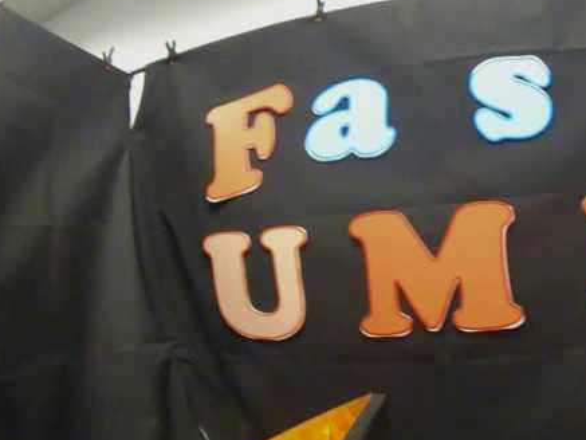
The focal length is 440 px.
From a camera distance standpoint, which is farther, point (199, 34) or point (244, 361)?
point (199, 34)

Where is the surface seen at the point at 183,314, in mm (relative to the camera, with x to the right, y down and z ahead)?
(-370, 324, 1350)

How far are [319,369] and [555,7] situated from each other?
1.40 metres

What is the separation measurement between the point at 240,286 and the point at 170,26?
1598mm

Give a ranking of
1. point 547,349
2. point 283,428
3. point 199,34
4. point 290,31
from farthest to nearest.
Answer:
point 199,34 > point 290,31 > point 283,428 > point 547,349

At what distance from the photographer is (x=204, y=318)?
52.13 inches

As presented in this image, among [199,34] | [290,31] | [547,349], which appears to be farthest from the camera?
[199,34]

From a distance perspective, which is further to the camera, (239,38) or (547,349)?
(239,38)

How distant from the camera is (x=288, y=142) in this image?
1.30 m

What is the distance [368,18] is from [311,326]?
43.95 inches

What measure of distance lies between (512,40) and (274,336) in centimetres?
116.7

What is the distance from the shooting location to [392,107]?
1163mm

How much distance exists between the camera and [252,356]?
121.9cm

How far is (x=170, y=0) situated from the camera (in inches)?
83.29

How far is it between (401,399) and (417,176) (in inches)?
25.03

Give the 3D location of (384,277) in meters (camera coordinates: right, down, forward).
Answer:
(0.213, 0.155, 1.024)

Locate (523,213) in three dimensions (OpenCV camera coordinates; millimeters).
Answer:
(519, -17, 899)

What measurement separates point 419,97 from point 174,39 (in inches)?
52.63

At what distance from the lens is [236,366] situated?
4.103ft

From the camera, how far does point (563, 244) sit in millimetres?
838

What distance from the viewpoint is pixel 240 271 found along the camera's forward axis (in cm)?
125.5

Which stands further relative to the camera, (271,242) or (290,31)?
(290,31)

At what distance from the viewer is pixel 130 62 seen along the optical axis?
2.00m
